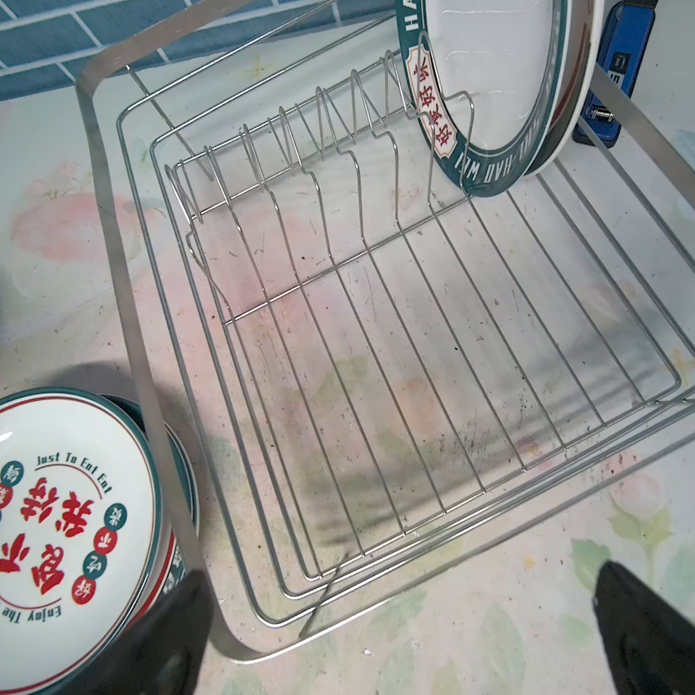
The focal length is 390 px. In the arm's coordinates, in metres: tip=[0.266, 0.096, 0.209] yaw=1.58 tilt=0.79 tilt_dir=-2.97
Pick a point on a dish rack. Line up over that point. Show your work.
Dish rack: at (461, 353)
Spot straight below the gripper: (439, 528)
Gap right in the image ≈ 0.022 m
Gap up in the image ≈ 0.122 m
Image right, in the arm's axes = (cos(yaw), sin(yaw)) = (cos(1.58), sin(1.58)) = (-0.009, 1.000)
Image up, in the arm's axes = (-sin(yaw), cos(yaw)) = (-1.000, -0.009)
Move = gap right × image right + gap up × image up = 0.022 × (-0.009, 1.000) + 0.122 × (-1.000, -0.009) = (-0.122, 0.021) m
Goal = tip + move = (0.266, 0.096) + (-0.122, 0.021) = (0.144, 0.117) m
Distance to move = √((-0.122)² + 0.021²) = 0.124 m
Lined up already (within 0.02 m)? 0.124 ≥ 0.02, so no
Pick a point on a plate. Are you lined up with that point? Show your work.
Plate: at (488, 49)
Spot straight below the gripper: (439, 528)
Gap right in the image ≈ 0.050 m
Gap up in the image ≈ 0.292 m
Image right, in the arm's axes = (cos(yaw), sin(yaw)) = (cos(1.58), sin(1.58)) = (-0.009, 1.000)
Image up, in the arm's axes = (-sin(yaw), cos(yaw)) = (-1.000, -0.009)
Move = gap right × image right + gap up × image up = 0.050 × (-0.009, 1.000) + 0.292 × (-1.000, -0.009) = (-0.292, 0.047) m
Goal = tip + move = (0.266, 0.096) + (-0.292, 0.047) = (-0.026, 0.143) m
Distance to move = √((-0.292)² + 0.047²) = 0.296 m
Lined up (within 0.02 m)? 0.296 ≥ 0.02, so no
